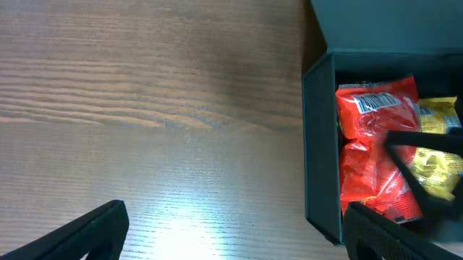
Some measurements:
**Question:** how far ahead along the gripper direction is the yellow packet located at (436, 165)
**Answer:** Around 144 millimetres.

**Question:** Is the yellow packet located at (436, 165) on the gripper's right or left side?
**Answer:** Right.

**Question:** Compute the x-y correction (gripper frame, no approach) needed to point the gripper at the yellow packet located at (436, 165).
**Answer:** Right: 225 millimetres; down: 76 millimetres.

